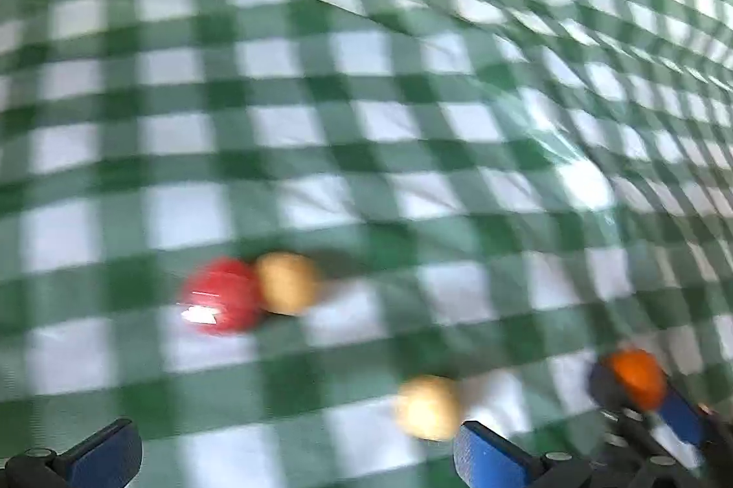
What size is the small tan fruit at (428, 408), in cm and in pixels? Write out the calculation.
Real span ~ 2.7 cm
Endpoints: (428, 375), (428, 439)
Apparent span = 439 - 375 = 64 px
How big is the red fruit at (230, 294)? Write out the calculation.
Real span ~ 3.2 cm
Endpoints: (181, 300), (260, 291)
Apparent span = sqrt((260 - 181)**2 + (300 - 291)**2) = 80 px
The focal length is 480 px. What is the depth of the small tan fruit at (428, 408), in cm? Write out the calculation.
Distance = focal length * real span / apparent span = 480 * 2.7 / 64 = 20.2 cm
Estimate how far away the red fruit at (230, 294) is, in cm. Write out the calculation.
Distance = focal length * real span / apparent span = 480 * 3.2 / 80 = 19.2 cm
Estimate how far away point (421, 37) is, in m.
0.285
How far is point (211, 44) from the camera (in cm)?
26.4
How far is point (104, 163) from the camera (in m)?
0.218
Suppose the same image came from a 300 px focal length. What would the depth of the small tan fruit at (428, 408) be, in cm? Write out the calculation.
Distance = focal length * real span / apparent span = 300 * 2.7 / 64 = 12.7 cm
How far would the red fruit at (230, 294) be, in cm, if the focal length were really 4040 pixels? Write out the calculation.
Distance = focal length * real span / apparent span = 4040 * 3.2 / 80 = 161.6 cm
